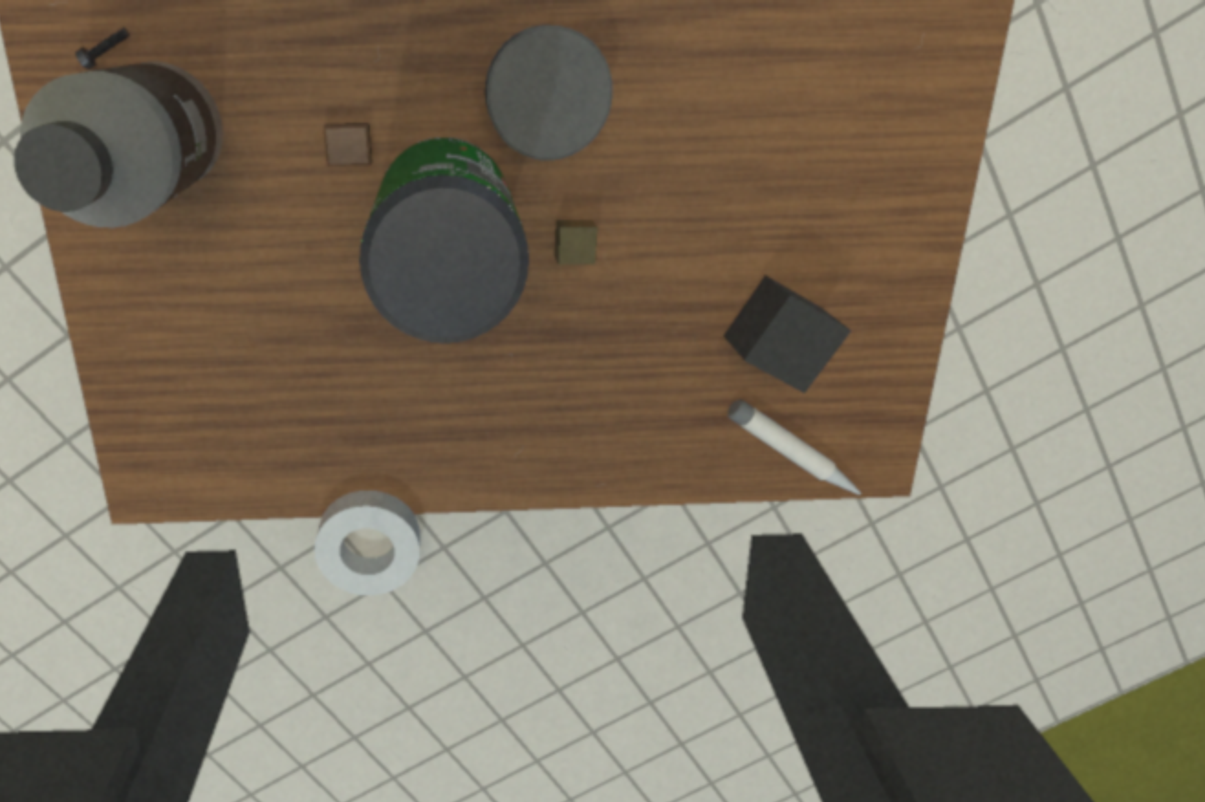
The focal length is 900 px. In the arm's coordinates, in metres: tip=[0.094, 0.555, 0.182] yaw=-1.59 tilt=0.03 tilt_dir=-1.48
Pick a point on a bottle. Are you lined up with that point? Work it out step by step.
Bottle: at (116, 141)
Where the gripper would land: (466, 271)
Offset right in the picture ≈ -0.128 m
Offset up in the picture ≈ 0.051 m
Picture right, in the arm's axes = (cos(yaw), sin(yaw)) = (cos(-1.59), sin(-1.59)) = (-0.019, -1.000)
Picture up, in the arm's axes = (-sin(yaw), cos(yaw)) = (1.000, -0.019)
Move = offset right × picture right + offset up × picture up = -0.128 × (-0.019, -1.000) + 0.051 × (1.000, -0.019) = (0.053, 0.127) m
Goal = tip + move = (0.094, 0.555) + (0.053, 0.127) = (0.147, 0.682) m
Length of the move = √(0.053² + 0.127²) = 0.138 m
Lined up (within 0.02 m)? 0.138 ≥ 0.02, so no
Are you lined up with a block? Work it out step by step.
Block: at (575, 242)
Where the gripper would land: (466, 271)
Offset right in the picture ≈ 0.056 m
Offset up in the picture ≈ -0.015 m, ignoring height (the point only appears above the landing spot because of the viewpoint)
Picture right, in the arm's axes = (cos(yaw), sin(yaw)) = (cos(-1.59), sin(-1.59)) = (-0.019, -1.000)
Picture up, in the arm's axes = (-sin(yaw), cos(yaw)) = (1.000, -0.019)
Move = offset right × picture right + offset up × picture up = 0.056 × (-0.019, -1.000) + (-0.015) × (1.000, -0.019) = (-0.016, -0.056) m
Goal = tip + move = (0.094, 0.555) + (-0.016, -0.056) = (0.078, 0.499) m
Length of the move = √((-0.016)² + (-0.056)²) = 0.058 m
Lined up (within 0.02 m)? 0.058 ≥ 0.02, so no
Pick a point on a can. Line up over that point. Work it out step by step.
Can: at (444, 244)
Where the gripper would land: (466, 271)
Offset right in the picture ≈ -0.008 m
Offset up in the picture ≈ 0.011 m
Picture right, in the arm's axes = (cos(yaw), sin(yaw)) = (cos(-1.59), sin(-1.59)) = (-0.019, -1.000)
Picture up, in the arm's axes = (-sin(yaw), cos(yaw)) = (1.000, -0.019)
Move = offset right × picture right + offset up × picture up = -0.008 × (-0.019, -1.000) + 0.011 × (1.000, -0.019) = (0.011, 0.008) m
Goal = tip + move = (0.094, 0.555) + (0.011, 0.008) = (0.105, 0.563) m
Length of the move = √(0.011² + 0.008²) = 0.014 m
Already lined up (within 0.02 m)? 0.014 < 0.02, so yes
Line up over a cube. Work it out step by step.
Cube: at (786, 334)
Where the gripper would land: (466, 271)
Offset right in the picture ≈ 0.160 m
Offset up in the picture ≈ -0.061 m
Picture right, in the arm's axes = (cos(yaw), sin(yaw)) = (cos(-1.59), sin(-1.59)) = (-0.019, -1.000)
Picture up, in the arm's axes = (-sin(yaw), cos(yaw)) = (1.000, -0.019)
Move = offset right × picture right + offset up × picture up = 0.160 × (-0.019, -1.000) + (-0.061) × (1.000, -0.019) = (-0.064, -0.159) m
Goal = tip + move = (0.094, 0.555) + (-0.064, -0.159) = (0.030, 0.396) m
Length of the move = √((-0.064)² + (-0.159)²) = 0.171 m
Already lined up (within 0.02 m)? 0.171 ≥ 0.02, so no
